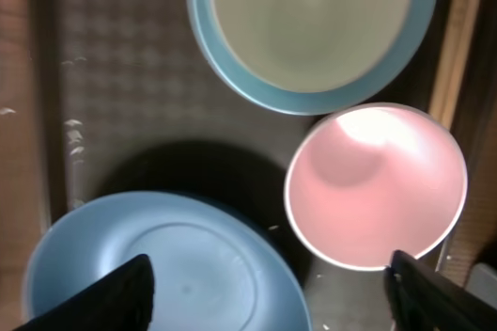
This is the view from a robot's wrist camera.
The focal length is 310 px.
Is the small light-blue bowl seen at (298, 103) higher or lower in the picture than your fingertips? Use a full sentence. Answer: In the picture, the small light-blue bowl seen at (298, 103) appears higher than the fingertips.
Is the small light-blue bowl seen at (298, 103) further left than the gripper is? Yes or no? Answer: No
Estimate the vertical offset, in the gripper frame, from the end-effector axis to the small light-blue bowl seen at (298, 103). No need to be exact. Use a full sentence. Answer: The up/down move of the end effector in its own frame that lines it up with the small light-blue bowl seen at (298, 103) is 3 cm up.
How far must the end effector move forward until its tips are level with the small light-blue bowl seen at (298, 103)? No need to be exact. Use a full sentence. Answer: In the pointing direction, the distance still to close between the jaws and the small light-blue bowl seen at (298, 103) is 10 cm.
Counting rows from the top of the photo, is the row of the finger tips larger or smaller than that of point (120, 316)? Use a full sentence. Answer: The row number is smaller for the finger tips.
